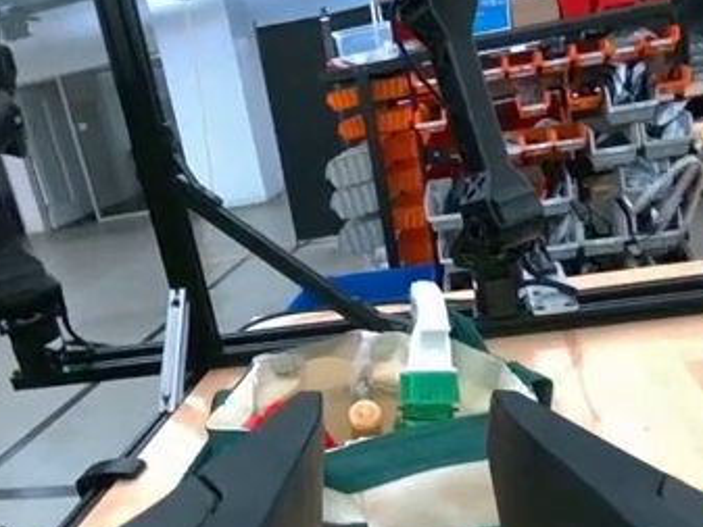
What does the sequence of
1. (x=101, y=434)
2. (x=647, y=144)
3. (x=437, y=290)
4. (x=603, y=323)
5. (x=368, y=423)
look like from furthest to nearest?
1. (x=101, y=434)
2. (x=647, y=144)
3. (x=603, y=323)
4. (x=437, y=290)
5. (x=368, y=423)

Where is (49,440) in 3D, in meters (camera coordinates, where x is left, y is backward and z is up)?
(1.306, -2.817, -0.765)

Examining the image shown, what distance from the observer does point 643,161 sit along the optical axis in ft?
7.258

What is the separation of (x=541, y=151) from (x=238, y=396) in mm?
2104

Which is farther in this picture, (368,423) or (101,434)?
(101,434)

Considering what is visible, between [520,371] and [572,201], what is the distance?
2106mm

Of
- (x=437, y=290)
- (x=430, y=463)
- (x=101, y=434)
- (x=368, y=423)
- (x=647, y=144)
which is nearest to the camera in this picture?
(x=430, y=463)

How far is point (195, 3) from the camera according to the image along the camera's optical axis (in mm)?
5560

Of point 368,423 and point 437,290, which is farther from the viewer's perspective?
point 437,290

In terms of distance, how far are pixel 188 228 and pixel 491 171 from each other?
13.72 inches

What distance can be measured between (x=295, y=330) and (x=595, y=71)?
1.801 metres

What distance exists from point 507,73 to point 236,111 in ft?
12.134

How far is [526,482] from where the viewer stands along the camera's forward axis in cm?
8.7

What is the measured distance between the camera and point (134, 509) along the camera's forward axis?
21.34 inches

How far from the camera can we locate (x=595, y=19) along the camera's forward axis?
216.2 cm

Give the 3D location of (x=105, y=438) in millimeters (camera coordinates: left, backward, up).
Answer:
(1032, -2746, -735)

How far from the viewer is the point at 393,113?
2.763 metres

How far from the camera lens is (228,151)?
5749mm

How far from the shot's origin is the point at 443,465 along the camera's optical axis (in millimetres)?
282

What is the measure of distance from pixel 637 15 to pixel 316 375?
2.133 metres

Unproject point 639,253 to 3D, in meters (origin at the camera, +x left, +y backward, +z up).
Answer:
(-0.973, -2.292, 0.033)

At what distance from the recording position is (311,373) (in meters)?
0.426

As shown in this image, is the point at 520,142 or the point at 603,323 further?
the point at 520,142
